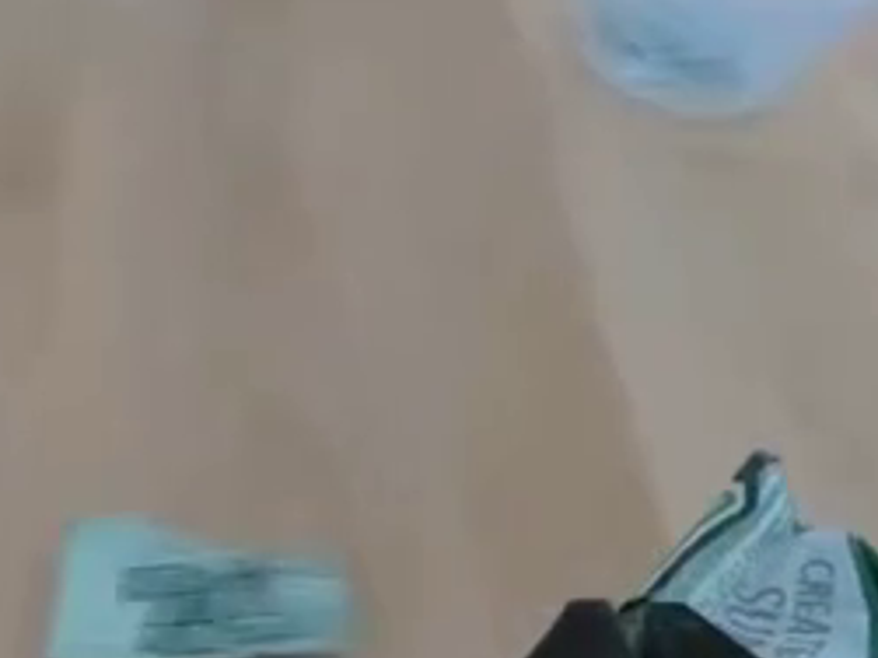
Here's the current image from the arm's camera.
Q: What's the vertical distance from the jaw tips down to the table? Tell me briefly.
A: The tips are 12 cm up.
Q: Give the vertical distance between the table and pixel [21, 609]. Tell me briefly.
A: Its height is 0 cm.
